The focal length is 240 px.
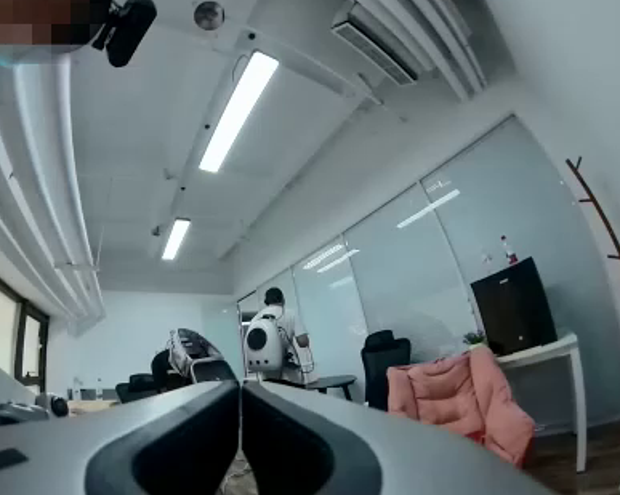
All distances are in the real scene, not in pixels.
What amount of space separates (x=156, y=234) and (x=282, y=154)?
2115mm

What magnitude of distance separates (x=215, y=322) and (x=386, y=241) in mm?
3539

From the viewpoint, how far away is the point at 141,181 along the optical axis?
247.1 cm

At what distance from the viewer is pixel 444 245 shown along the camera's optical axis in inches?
84.42

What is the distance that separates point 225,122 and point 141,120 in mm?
972

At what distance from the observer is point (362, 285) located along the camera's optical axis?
9.050ft

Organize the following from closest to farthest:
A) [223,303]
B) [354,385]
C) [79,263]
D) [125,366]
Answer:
[79,263] → [354,385] → [125,366] → [223,303]

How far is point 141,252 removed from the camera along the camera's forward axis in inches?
151.12

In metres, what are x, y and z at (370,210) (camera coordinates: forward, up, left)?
(2.764, 0.412, -0.688)

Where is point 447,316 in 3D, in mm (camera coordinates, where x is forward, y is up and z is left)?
(2024, -574, -1224)

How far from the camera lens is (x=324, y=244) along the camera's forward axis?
10.712ft

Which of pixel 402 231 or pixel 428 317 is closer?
pixel 428 317

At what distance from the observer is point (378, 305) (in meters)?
2.57

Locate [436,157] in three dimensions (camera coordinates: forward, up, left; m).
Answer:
(2.230, 0.845, -1.228)

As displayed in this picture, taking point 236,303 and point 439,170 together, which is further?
point 236,303

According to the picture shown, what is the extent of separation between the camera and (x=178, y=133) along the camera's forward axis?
6.954 ft

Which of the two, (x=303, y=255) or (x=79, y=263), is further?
(x=303, y=255)

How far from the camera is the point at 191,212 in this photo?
3514 mm

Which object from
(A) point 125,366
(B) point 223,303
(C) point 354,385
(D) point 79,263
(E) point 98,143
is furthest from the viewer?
(B) point 223,303

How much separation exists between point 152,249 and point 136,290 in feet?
2.86

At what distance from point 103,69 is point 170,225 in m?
2.00

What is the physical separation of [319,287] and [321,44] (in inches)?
108.05

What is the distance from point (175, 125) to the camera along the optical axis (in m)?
2.03
